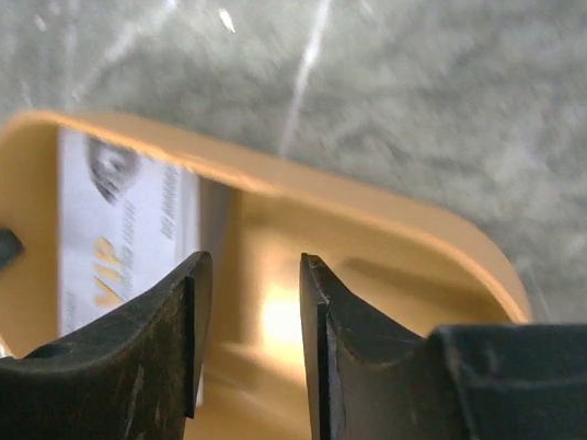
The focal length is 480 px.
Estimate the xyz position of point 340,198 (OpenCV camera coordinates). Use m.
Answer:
(0.013, -0.006, 0.132)

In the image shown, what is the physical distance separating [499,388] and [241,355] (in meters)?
0.161

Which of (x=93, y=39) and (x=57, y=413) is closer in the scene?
(x=57, y=413)

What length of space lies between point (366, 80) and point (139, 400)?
0.114 m

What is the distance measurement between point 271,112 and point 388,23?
0.155 ft

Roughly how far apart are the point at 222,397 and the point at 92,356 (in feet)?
0.411

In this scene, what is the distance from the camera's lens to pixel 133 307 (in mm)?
99

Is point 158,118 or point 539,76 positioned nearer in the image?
point 539,76

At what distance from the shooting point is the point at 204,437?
0.166m

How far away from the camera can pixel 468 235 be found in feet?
0.427

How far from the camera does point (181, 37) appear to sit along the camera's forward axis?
171mm

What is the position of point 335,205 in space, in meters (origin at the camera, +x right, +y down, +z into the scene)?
(0.011, -0.004, 0.126)

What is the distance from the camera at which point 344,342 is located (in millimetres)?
78

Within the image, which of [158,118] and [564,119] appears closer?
[564,119]

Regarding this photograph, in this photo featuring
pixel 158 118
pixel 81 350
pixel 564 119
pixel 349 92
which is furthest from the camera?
pixel 158 118

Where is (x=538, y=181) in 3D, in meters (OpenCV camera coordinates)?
(0.069, -0.011, 0.136)

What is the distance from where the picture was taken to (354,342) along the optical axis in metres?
0.078

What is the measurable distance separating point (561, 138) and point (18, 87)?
21.7 cm

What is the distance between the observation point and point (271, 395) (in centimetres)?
18.2

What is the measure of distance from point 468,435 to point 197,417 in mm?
160

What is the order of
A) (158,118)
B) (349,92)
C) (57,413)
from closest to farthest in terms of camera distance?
(57,413) < (349,92) < (158,118)

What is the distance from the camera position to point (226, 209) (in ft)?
0.558

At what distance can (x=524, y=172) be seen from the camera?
0.137m
